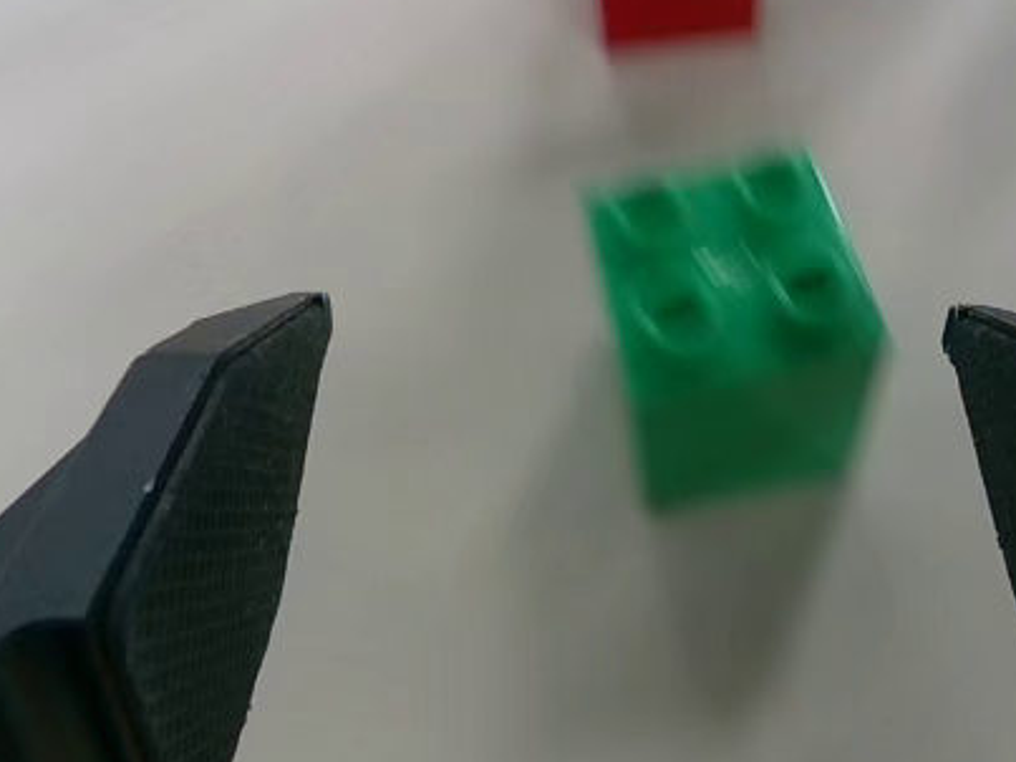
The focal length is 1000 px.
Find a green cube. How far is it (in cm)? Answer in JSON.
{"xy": [747, 316], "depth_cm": 11.9}
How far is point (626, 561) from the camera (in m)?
0.139
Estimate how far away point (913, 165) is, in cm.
17.4
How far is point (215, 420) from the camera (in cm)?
7.1
